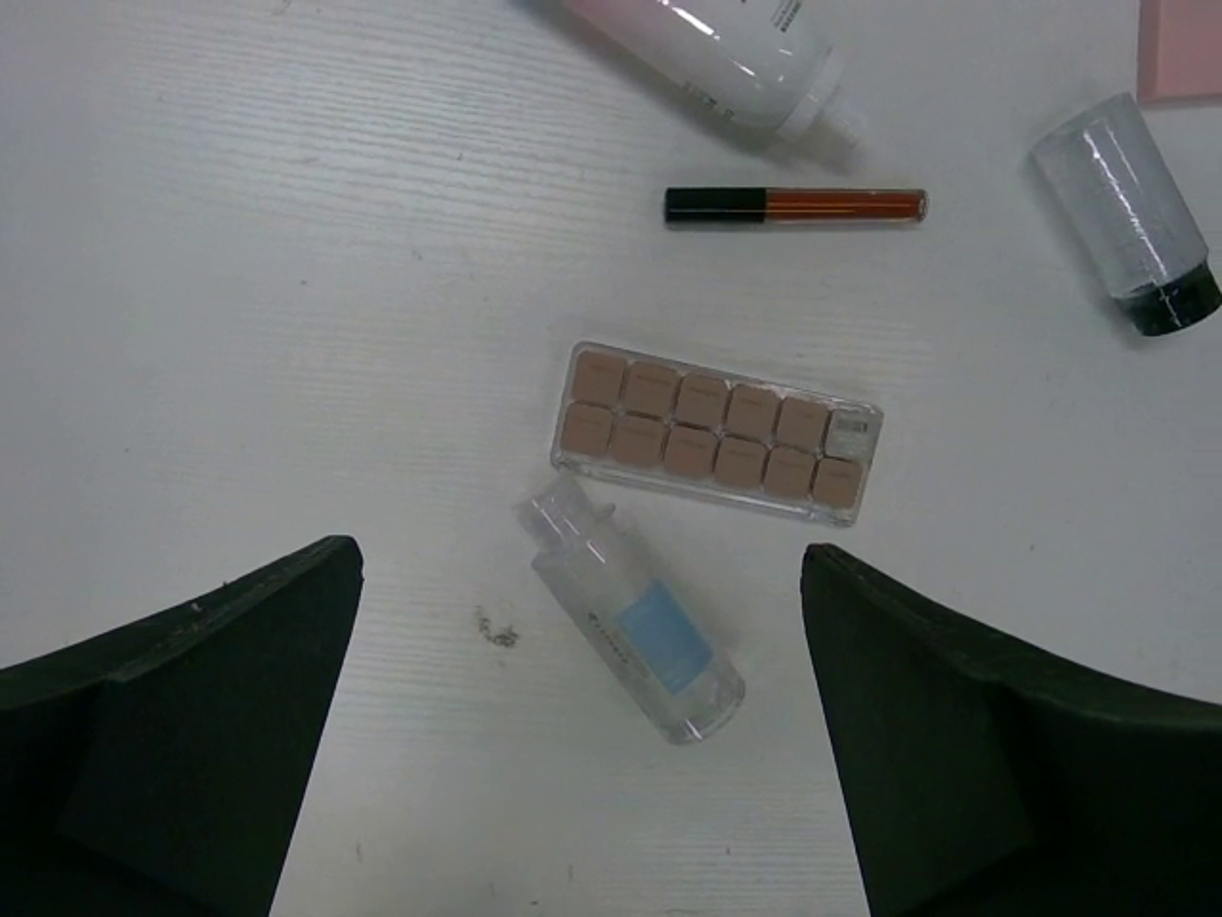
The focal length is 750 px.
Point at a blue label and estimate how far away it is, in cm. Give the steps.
Position in the image: (659, 629)
Edge pixels: (638, 602), (694, 677)
Size in the image = sqrt((694 - 638)^2 + (677 - 602)^2) = 94 px
Actual size: about 3.7 cm
Depth = focal length * actual size / size in the image = 750 * 3.7 / 94 = 29.5 cm
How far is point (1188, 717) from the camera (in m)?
0.063
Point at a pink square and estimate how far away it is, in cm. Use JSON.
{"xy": [1177, 71], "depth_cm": 29.4}
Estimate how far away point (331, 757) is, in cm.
31.6
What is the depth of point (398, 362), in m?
0.294
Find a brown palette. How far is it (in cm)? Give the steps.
Position in the image: (652, 421)
Edge pixels: (564, 403), (868, 469)
Size in the image = sqrt((868 - 564)^2 + (469 - 403)^2) = 311 px
Actual size: about 12.6 cm
Depth = focal length * actual size / size in the image = 750 * 12.6 / 311 = 30.4 cm
